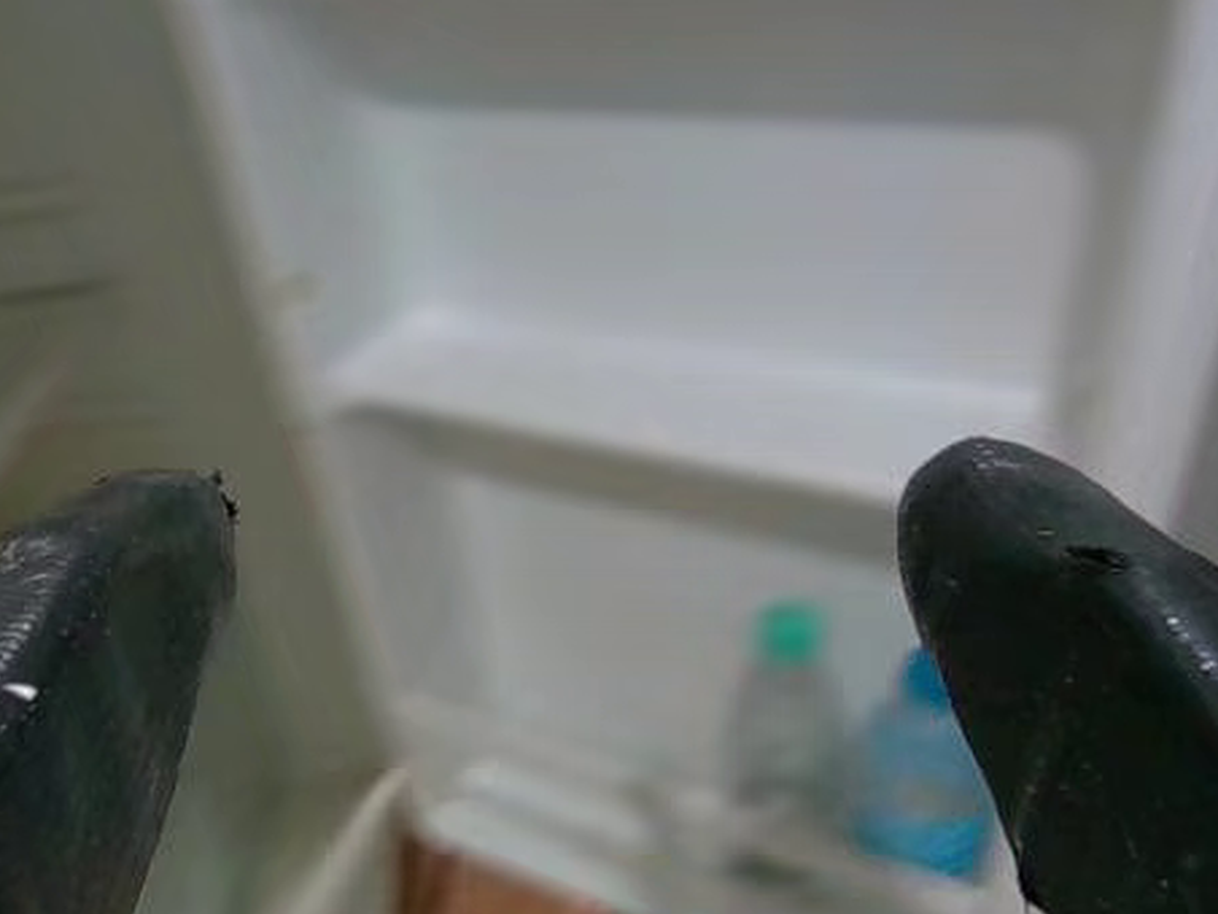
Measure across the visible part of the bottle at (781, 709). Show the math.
Physical size ≈ 5.1 cm
Edges: (731, 709), (834, 709)
Apparent size = 834 - 731 = 103 px
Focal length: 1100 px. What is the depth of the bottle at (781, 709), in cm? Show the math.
Depth = focal length × physical size / apparent size = 1100 × 5.1 / 103 = 54.5 cm
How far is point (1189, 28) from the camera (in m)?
0.28
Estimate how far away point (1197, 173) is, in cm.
29.5
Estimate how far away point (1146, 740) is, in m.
0.07
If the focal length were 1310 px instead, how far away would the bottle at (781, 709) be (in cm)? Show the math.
Depth = focal length × physical size / apparent size = 1310 × 5.1 / 103 = 64.9 cm
